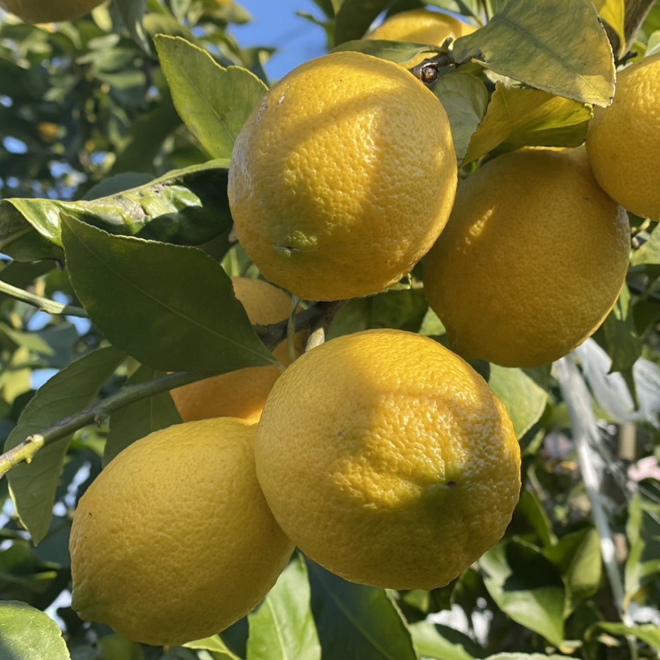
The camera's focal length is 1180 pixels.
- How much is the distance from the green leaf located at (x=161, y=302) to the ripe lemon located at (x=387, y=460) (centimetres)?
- 10.0 cm.
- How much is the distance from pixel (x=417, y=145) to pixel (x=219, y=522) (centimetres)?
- 11.7 cm.
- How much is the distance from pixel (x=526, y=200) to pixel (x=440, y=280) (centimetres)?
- 3.7 cm.
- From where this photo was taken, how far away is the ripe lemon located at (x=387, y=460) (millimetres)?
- 300 mm.
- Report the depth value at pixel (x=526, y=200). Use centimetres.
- 36.8 cm.
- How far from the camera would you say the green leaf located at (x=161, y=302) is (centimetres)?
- 36.2 cm.
